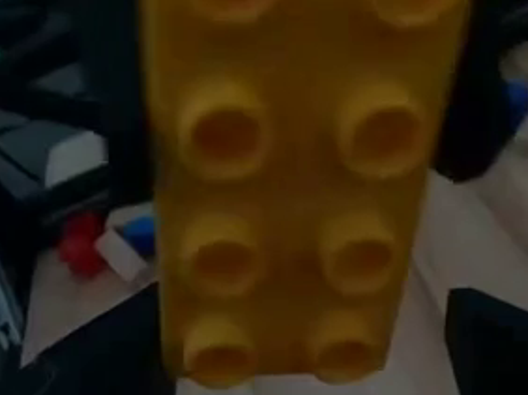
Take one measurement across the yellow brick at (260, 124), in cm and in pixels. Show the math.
True span ≈ 3.2 cm
Endpoints: (150, 124), (440, 124)
Span in the image = 440 - 150 = 290 px
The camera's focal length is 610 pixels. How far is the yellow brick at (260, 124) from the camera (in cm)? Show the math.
Distance = focal length · true span / span in the image = 610 · 3.2 / 290 = 6.7 cm
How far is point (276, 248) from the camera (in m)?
0.07
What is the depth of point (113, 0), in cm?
7.1
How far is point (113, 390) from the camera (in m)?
0.07
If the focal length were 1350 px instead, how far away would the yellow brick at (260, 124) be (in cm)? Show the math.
Distance = focal length · true span / span in the image = 1350 · 3.2 / 290 = 14.9 cm
